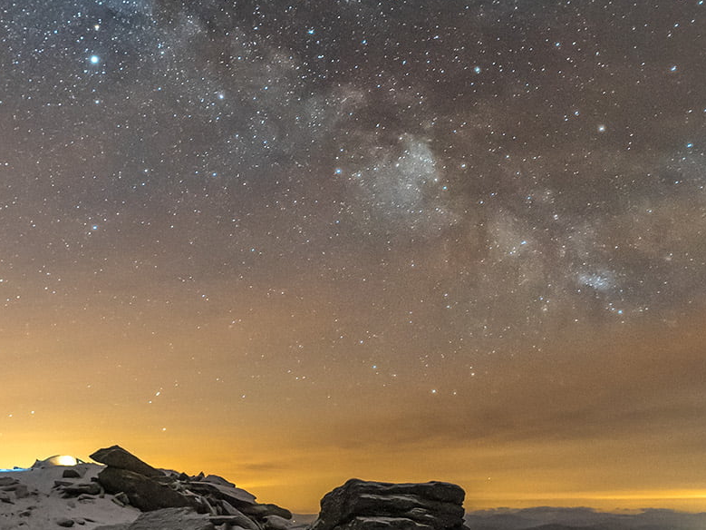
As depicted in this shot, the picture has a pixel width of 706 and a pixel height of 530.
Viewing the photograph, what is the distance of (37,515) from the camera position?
21.6 m

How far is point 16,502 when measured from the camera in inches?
908

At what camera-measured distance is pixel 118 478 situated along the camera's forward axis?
27.0 m

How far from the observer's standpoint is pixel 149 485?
2634 cm

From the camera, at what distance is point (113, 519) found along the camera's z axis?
22.4m
